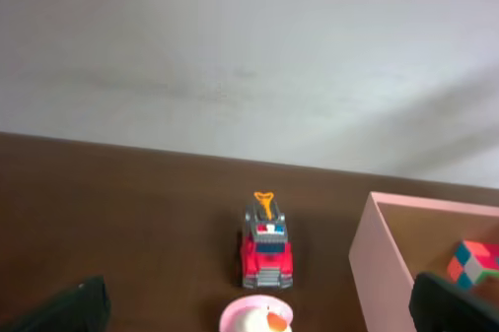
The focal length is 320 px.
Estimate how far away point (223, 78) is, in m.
0.58
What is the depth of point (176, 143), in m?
0.65
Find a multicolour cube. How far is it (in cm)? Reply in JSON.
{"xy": [481, 260], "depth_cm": 36.9}
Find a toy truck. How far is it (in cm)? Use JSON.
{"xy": [266, 246], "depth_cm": 33.7}
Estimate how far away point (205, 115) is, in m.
0.62
